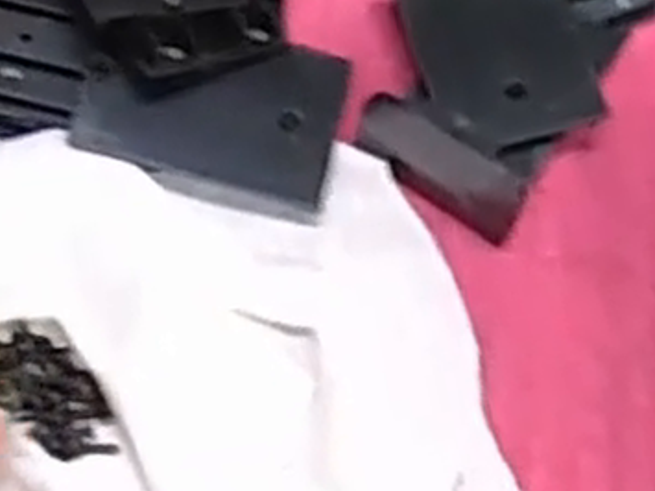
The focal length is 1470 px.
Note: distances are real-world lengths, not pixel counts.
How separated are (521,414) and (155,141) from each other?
0.312 feet

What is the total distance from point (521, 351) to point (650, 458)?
0.034m

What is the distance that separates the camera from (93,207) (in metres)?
0.307

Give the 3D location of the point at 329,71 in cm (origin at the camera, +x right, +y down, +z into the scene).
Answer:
(0.0, -3.8, 31.7)

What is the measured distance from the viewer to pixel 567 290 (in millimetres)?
320

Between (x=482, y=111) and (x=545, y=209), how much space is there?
0.094ft

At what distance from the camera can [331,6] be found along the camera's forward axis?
336 mm

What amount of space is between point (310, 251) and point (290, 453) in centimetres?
4.3

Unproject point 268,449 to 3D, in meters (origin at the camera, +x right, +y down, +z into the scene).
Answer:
(-0.012, 0.041, 0.298)

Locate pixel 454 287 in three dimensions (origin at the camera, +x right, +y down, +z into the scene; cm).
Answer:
(2.7, 0.9, 31.6)

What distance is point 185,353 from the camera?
0.984ft

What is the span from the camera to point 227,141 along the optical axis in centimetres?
31.2

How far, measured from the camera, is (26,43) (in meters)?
0.308

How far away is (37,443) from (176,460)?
0.028 m

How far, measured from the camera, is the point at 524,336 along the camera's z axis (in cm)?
31.6

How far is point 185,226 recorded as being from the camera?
309mm

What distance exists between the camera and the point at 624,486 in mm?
307

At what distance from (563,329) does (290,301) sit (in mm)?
59
